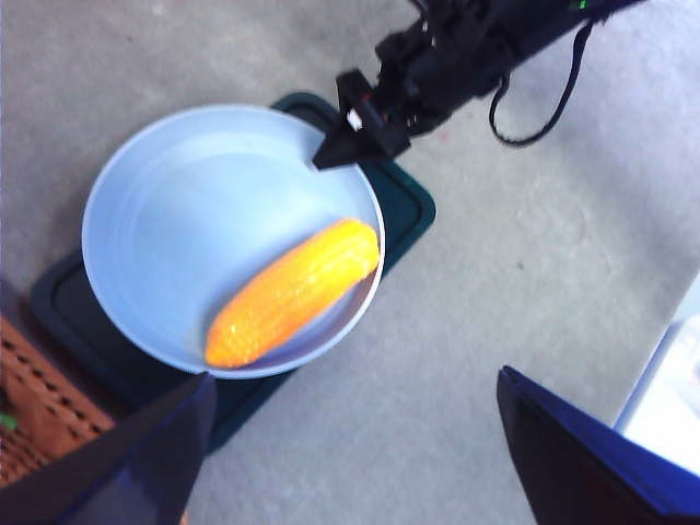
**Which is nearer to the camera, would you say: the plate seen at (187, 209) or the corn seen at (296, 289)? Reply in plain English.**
Looking at the plate seen at (187, 209) and the corn seen at (296, 289), the camera sits closer to the corn.

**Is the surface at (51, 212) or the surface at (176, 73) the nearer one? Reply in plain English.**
Of the surface at (51, 212) and the surface at (176, 73), nearest the camera position is the surface at (51, 212).

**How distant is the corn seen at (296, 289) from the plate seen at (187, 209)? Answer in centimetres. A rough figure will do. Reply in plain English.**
In the real scene, the plate seen at (187, 209) and the corn seen at (296, 289) are separated by 11cm, point to point.

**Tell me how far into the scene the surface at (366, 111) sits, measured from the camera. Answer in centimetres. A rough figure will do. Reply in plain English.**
The camera sees the surface at (366, 111) at a depth of 33cm.

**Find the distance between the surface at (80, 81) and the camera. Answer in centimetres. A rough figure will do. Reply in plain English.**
The scene depth at the surface at (80, 81) is 40cm.

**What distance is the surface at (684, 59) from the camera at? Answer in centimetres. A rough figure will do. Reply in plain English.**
From the lens, the surface at (684, 59) is about 56cm away.

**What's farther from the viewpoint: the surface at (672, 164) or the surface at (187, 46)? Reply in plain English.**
Of the surface at (672, 164) and the surface at (187, 46), the one sitting further away is the surface at (672, 164).

